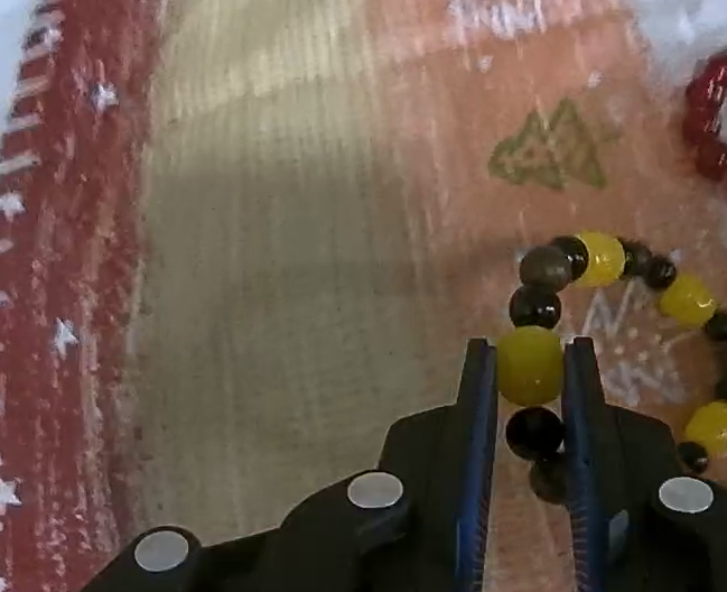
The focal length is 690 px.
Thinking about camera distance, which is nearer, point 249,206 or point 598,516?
point 598,516

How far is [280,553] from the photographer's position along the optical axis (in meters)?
0.072

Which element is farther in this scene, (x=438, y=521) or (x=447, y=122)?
(x=447, y=122)

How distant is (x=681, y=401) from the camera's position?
16.6cm

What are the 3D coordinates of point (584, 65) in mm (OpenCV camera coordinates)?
(73, -78, 214)

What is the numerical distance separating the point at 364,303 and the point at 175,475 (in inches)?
2.98

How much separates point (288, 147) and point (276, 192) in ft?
0.057

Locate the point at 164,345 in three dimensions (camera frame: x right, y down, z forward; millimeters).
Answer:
(-62, 16, 208)

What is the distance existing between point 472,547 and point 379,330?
0.403 feet

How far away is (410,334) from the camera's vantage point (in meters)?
0.192

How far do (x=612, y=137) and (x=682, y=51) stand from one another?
0.047 meters

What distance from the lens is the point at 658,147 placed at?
19.7cm

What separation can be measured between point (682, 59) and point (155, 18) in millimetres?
216

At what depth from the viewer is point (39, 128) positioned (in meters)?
0.263

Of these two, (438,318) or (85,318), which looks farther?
(85,318)

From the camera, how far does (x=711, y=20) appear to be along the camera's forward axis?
0.209 meters

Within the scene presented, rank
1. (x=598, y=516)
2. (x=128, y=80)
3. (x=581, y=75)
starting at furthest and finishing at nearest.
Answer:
(x=128, y=80) → (x=581, y=75) → (x=598, y=516)

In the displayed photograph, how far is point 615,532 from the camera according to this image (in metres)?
0.071

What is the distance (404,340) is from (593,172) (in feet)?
0.252

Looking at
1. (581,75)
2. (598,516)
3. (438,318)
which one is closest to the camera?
(598,516)

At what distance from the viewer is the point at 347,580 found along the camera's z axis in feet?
0.221

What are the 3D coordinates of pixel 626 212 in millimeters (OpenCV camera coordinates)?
(77, -24, 191)

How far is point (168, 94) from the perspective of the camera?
0.252 m
